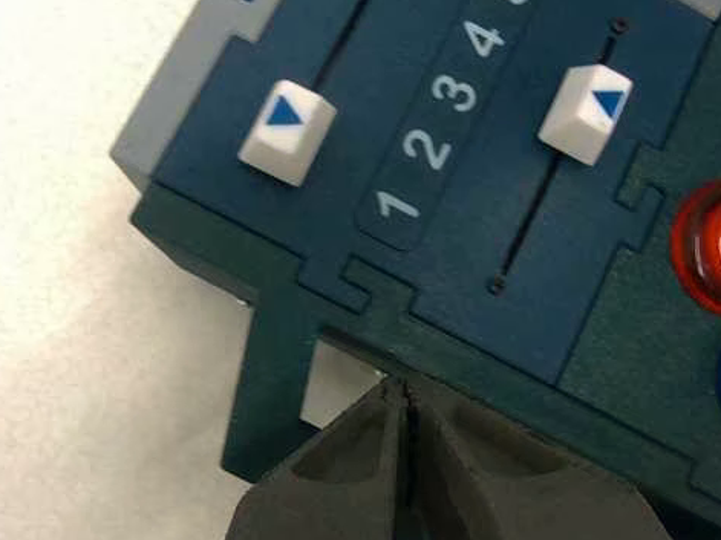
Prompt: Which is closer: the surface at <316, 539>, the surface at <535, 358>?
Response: surface at <316, 539>

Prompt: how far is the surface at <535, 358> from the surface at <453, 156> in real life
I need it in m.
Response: 0.049

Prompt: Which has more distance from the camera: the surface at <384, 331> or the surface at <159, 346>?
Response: surface at <159, 346>

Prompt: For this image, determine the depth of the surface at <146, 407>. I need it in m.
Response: 0.219

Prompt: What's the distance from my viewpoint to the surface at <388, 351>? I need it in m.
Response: 0.143

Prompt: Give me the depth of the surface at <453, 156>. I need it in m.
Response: 0.150

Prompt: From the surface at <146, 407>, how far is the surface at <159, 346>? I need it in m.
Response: 0.021

